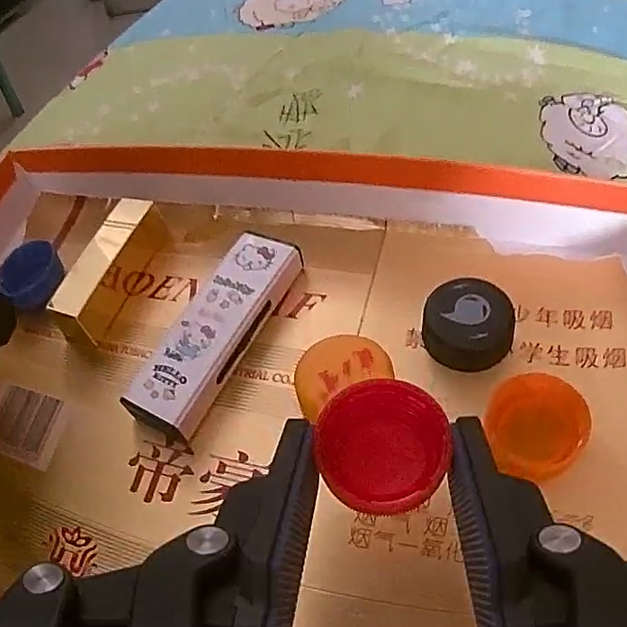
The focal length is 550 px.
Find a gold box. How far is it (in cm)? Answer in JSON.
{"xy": [103, 294], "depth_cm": 18.3}
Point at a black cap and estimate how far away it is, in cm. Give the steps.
Pixel: (469, 323)
Endpoints: (463, 371), (473, 278)
Size in pixels = √((473 - 463)² + (371 - 278)²) = 94 px
Real size ≈ 3.1 cm
Distance from the camera = focal length · real size / size in pixels = 550 · 3.1 / 94 = 18.1 cm
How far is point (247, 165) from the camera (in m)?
0.20
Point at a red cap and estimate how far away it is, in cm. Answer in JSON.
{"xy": [381, 444], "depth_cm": 11.4}
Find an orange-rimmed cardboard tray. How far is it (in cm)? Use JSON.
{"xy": [354, 173], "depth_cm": 19.7}
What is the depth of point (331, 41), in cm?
31.7
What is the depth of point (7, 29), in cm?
189.2
